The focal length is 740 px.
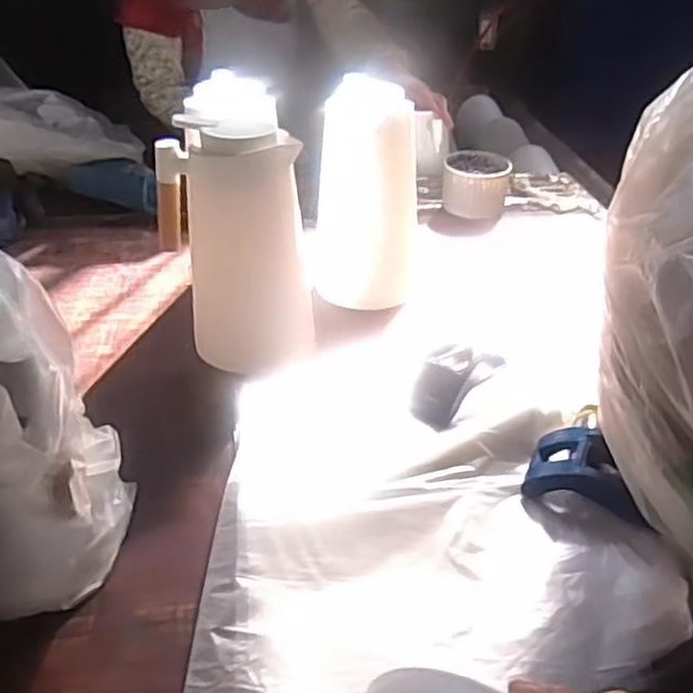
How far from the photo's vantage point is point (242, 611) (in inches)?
20.74

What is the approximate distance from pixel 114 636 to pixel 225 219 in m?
0.404

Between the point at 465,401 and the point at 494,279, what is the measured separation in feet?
0.944

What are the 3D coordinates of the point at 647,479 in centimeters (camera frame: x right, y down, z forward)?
(22.0, 9.7, 51.9)

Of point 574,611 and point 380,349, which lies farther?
point 380,349

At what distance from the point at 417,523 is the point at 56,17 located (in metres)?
1.831

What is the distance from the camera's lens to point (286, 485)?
0.628 m

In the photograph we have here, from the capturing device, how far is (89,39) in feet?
6.451

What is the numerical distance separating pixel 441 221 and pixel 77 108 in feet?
2.766

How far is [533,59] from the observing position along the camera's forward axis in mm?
2450

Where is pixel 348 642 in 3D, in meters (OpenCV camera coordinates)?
(0.002, 0.209, 0.515)

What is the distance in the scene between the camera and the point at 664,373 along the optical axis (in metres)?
0.480

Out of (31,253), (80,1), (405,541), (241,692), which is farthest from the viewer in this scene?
(80,1)

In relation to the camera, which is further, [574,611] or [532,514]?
[532,514]

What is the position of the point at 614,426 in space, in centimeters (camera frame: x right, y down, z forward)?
(20.5, 6.2, 54.8)

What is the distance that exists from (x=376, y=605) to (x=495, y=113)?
6.347 feet

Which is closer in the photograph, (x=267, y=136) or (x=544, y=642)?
(x=544, y=642)

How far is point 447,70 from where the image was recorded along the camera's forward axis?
253.7 centimetres

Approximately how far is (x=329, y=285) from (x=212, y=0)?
88.6cm

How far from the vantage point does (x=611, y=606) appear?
0.538 m

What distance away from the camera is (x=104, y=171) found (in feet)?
3.508

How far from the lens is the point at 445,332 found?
90.3 centimetres

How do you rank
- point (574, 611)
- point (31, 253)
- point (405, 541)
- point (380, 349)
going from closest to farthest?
point (574, 611) → point (405, 541) → point (380, 349) → point (31, 253)
